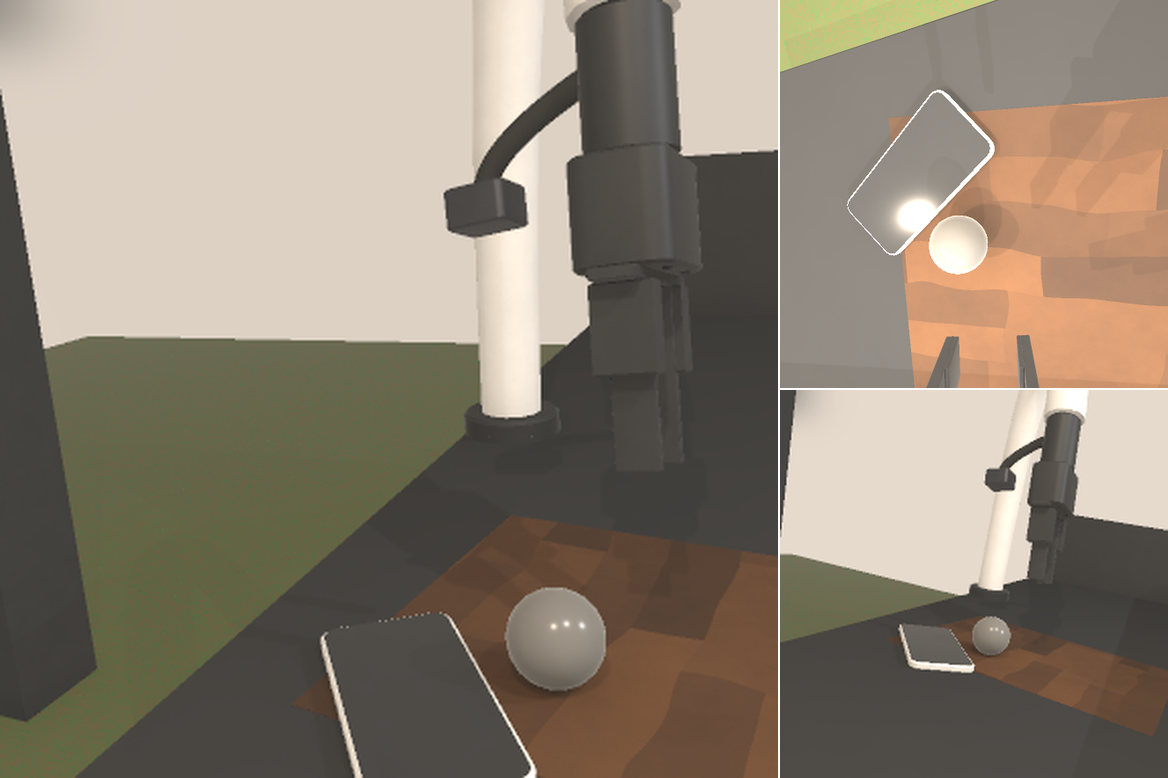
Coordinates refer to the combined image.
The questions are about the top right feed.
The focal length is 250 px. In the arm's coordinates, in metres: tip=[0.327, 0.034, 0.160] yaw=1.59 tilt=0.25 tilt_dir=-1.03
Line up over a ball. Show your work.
Ball: pixel (958, 244)
Going straight down, the gripper lands at: (1018, 273)
Gap right in the picture ≈ -0.038 m
Gap up in the picture ≈ 0.041 m
Picture right, in the arm's axes = (cos(yaw), sin(yaw)) = (cos(1.59), sin(1.59)) = (-0.019, 1.000)
Picture up, in the arm's axes = (-sin(yaw), cos(yaw)) = (-1.000, -0.019)
Move = gap right × picture right + gap up × picture up = -0.038 × (-0.019, 1.000) + 0.041 × (-1.000, -0.019) = (-0.040, -0.039) m
Goal = tip + move = (0.327, 0.034) + (-0.040, -0.039) = (0.287, -0.005) m
Distance to move = √((-0.040)² + (-0.039)²) = 0.056 m
Lined up already (within 0.02 m)? 0.056 ≥ 0.02, so no
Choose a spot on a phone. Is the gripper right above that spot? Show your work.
Phone: pixel (920, 172)
Going straight down, the gripper lands at: (1018, 273)
Gap right in the picture ≈ -0.087 m
Gap up in the picture ≈ 0.094 m
Picture right, in the arm's axes = (cos(yaw), sin(yaw)) = (cos(1.59), sin(1.59)) = (-0.019, 1.000)
Picture up, in the arm's axes = (-sin(yaw), cos(yaw)) = (-1.000, -0.019)
Move = gap right × picture right + gap up × picture up = -0.087 × (-0.019, 1.000) + 0.094 × (-1.000, -0.019) = (-0.092, -0.089) m
Goal = tip + move = (0.327, 0.034) + (-0.092, -0.089) = (0.235, -0.055) m
Distance to move = √((-0.092)² + (-0.089)²) = 0.128 m
Lined up (within 0.02 m)? 0.128 ≥ 0.02, so no
